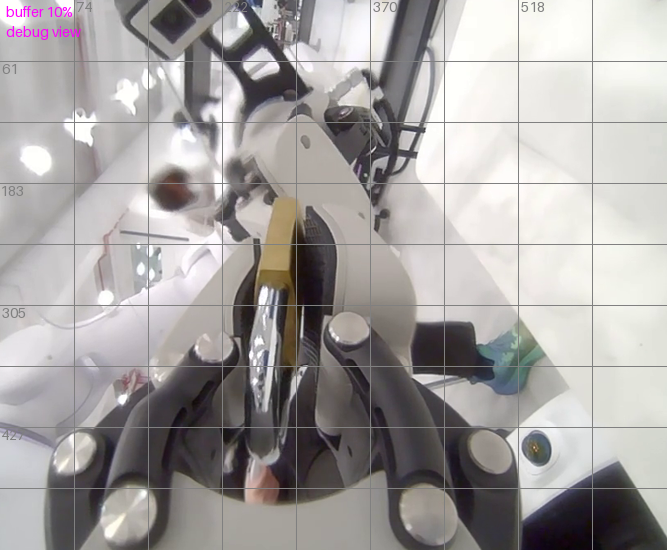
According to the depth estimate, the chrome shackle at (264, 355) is nine centimetres from the camera.
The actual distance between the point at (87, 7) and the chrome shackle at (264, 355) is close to five hundred sixty-one centimetres.
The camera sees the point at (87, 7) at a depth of three hundred eighty-nine centimetres.
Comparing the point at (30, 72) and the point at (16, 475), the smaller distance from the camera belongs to the point at (16, 475).
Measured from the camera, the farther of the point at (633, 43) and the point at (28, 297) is the point at (28, 297).
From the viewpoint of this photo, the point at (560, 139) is twenty-nine centimetres away.
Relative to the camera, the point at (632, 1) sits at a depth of twenty-three centimetres.
